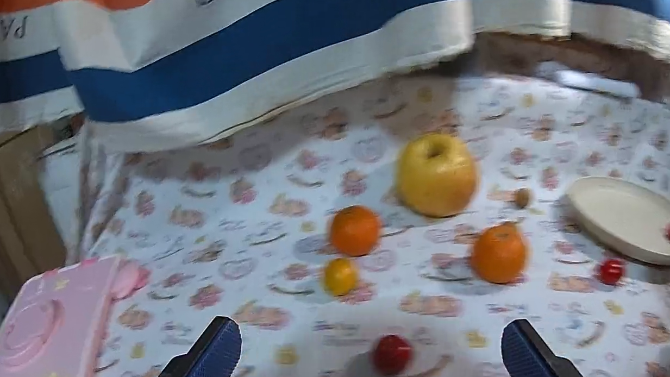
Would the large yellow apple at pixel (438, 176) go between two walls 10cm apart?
yes
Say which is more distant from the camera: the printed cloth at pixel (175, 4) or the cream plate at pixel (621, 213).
the cream plate
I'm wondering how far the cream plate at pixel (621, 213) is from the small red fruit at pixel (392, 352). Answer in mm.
354mm
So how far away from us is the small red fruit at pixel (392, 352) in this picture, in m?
0.190m
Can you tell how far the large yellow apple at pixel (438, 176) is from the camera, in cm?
31.6cm
